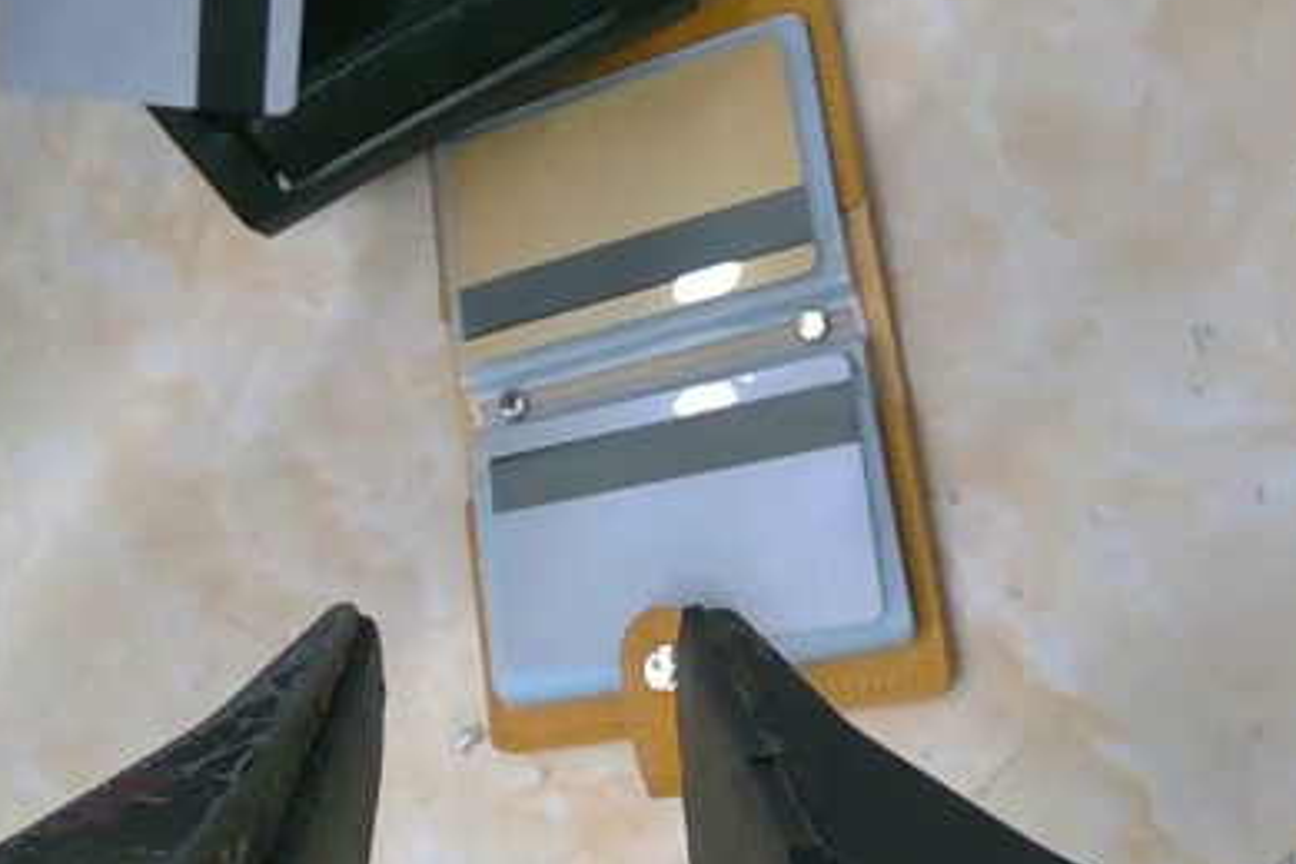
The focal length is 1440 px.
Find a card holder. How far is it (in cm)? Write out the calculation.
Position in the image: (692, 460)
Edge pixels: (465, 428), (896, 347)
Size in pixels = √((896 - 465)² + (428 - 347)²) = 439 px
Physical size ≈ 9.9 cm
Depth = focal length × physical size / size in pixels = 1440 × 9.9 / 439 = 32.5 cm
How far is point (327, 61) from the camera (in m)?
0.325
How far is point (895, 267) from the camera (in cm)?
29.8
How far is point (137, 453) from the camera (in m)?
0.391
